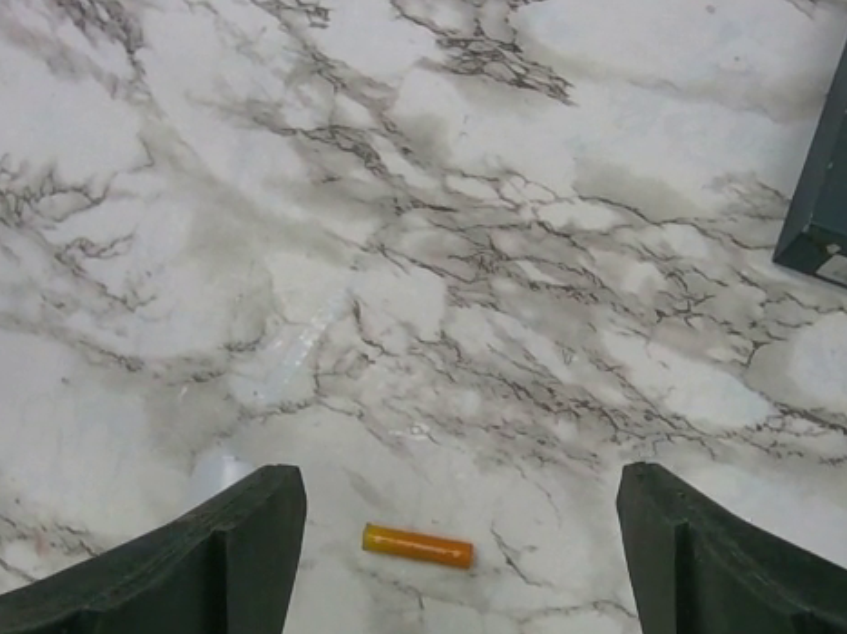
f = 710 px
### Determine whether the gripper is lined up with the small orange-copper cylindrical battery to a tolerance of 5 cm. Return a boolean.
False

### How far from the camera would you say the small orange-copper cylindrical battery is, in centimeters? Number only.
27.5

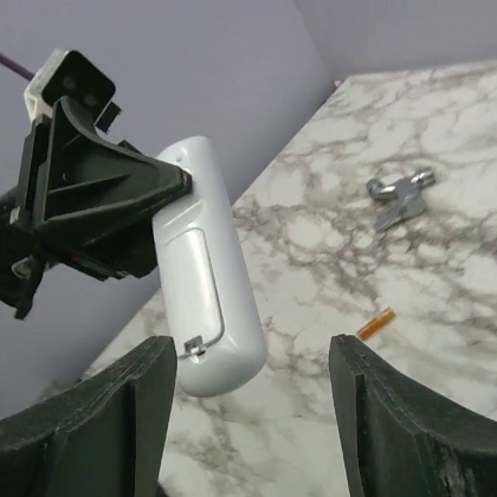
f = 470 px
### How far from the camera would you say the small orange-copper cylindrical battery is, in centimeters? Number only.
46.9

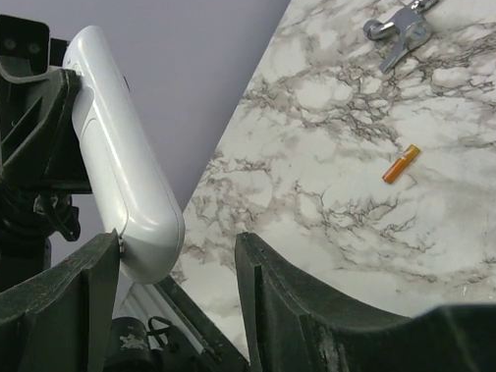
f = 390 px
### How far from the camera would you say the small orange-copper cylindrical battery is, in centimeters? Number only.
37.3

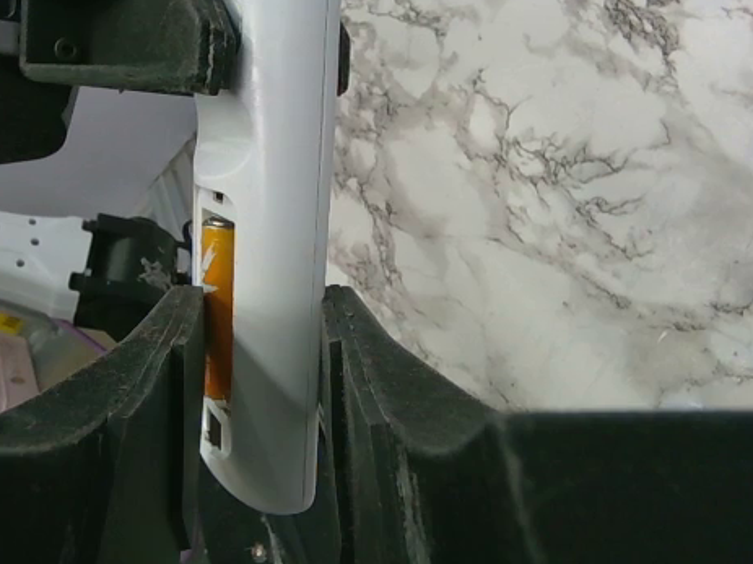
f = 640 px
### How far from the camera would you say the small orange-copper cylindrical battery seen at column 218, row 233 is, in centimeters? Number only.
13.6

